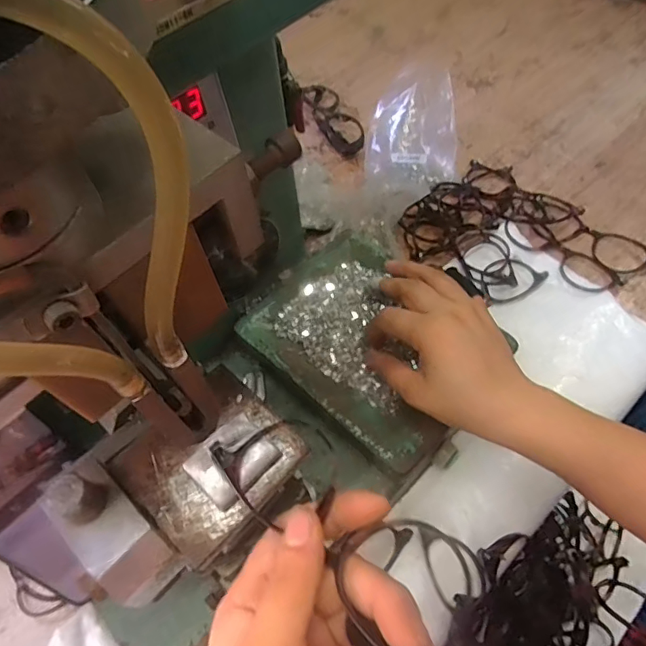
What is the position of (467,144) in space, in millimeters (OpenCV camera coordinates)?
(209, -258, 729)

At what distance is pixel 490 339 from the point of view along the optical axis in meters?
0.37

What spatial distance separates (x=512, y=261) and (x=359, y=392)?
0.896 ft

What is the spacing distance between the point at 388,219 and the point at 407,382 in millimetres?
267

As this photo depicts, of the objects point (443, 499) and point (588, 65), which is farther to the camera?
point (588, 65)

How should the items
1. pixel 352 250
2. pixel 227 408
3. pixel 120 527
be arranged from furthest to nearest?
pixel 352 250, pixel 227 408, pixel 120 527

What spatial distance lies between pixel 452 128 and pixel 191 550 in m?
0.63

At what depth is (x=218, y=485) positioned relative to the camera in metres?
0.25

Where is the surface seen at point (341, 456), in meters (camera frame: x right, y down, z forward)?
(0.015, 0.110, 0.416)

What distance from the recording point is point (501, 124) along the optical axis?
30.07 inches

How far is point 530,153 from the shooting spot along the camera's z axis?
2.331 ft

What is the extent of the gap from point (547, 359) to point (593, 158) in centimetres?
41.4

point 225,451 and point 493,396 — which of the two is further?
point 493,396

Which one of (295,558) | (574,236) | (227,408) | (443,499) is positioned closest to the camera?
(295,558)

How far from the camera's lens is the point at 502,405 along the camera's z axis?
1.115ft

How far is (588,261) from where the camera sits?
59.7cm

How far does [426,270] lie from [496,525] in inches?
8.40

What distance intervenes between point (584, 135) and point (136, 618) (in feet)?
2.70

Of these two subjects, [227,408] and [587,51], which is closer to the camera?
[227,408]

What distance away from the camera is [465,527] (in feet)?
1.33

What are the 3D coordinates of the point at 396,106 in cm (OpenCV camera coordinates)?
(9.5, -27.8, 64.8)

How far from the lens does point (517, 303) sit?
546 mm

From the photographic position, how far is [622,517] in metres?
0.34
